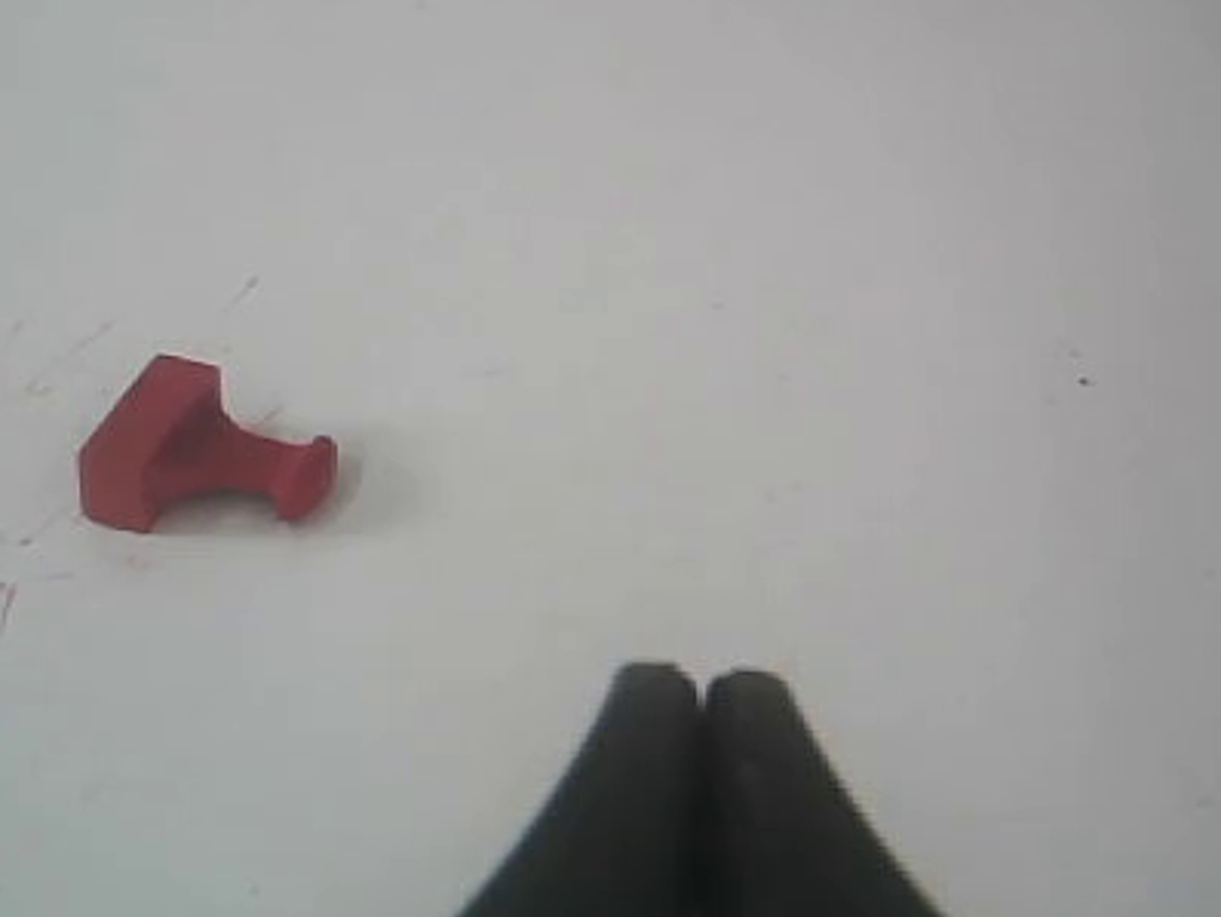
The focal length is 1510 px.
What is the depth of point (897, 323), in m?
0.434
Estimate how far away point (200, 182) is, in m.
0.497
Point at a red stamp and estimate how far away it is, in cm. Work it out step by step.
Location: (191, 452)
Endpoints: (207, 363), (207, 501)
Size in the image = 501 - 363 = 138 px
True size ~ 3.5 cm
Depth = focal length * true size / size in the image = 1510 * 3.5 / 138 = 38.3 cm
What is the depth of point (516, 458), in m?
0.387
